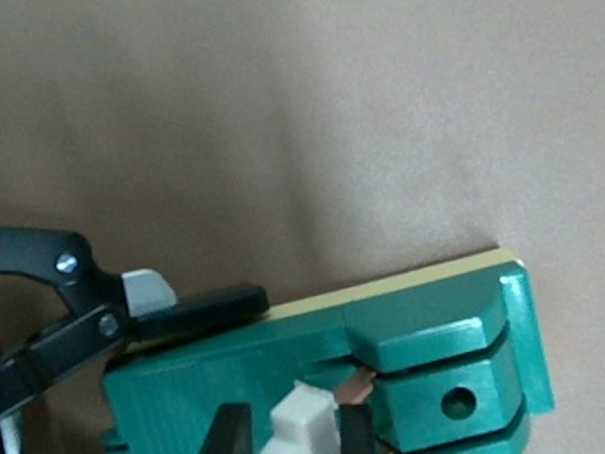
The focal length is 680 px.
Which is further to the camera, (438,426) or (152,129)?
(152,129)

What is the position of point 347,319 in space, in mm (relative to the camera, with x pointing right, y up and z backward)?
(12, -24, -182)

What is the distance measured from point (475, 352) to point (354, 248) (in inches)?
2.26

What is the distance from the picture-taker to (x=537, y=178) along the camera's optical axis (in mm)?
209

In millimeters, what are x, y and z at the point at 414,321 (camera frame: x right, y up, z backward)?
(28, -23, -170)

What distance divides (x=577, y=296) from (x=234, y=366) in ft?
0.360

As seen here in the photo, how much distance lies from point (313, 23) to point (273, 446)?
0.124 metres

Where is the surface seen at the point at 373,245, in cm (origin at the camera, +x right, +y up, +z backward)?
(2.2, -0.6, -21.2)

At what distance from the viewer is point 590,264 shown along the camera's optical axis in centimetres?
21.1

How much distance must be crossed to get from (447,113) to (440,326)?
7.5cm

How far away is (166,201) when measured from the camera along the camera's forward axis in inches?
8.33

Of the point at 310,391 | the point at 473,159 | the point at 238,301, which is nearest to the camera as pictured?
the point at 310,391

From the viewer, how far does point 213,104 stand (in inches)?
8.25

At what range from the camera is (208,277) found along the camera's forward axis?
213mm

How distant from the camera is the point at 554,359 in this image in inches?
8.40

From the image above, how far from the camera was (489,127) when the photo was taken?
209mm

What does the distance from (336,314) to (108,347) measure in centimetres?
5.9

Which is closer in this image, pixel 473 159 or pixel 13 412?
pixel 13 412

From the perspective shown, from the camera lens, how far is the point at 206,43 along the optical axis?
0.208 metres

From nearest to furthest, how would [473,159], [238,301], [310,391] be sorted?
[310,391]
[238,301]
[473,159]

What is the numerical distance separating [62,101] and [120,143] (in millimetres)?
22

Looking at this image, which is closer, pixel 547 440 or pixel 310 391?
pixel 310 391

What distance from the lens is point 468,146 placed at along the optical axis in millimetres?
209
